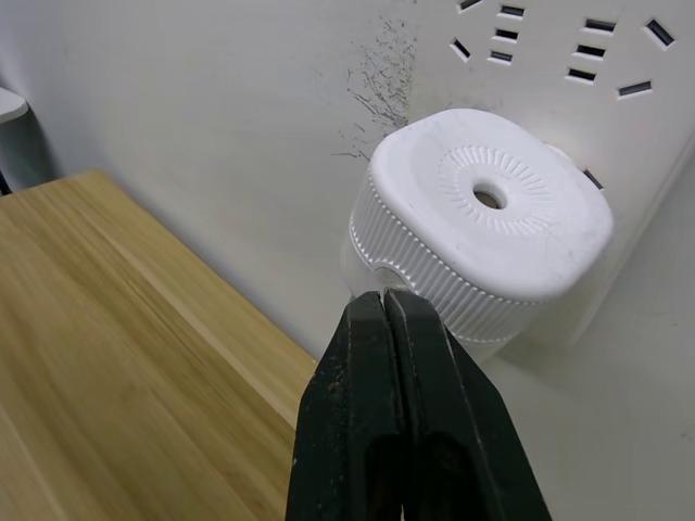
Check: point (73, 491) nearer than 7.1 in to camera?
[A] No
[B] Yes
A
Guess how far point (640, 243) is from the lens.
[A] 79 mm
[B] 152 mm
B
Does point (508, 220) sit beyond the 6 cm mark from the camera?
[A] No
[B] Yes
B
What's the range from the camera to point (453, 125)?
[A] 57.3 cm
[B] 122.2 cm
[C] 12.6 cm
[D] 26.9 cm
C
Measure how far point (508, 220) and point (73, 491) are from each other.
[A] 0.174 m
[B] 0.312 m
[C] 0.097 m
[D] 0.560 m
B
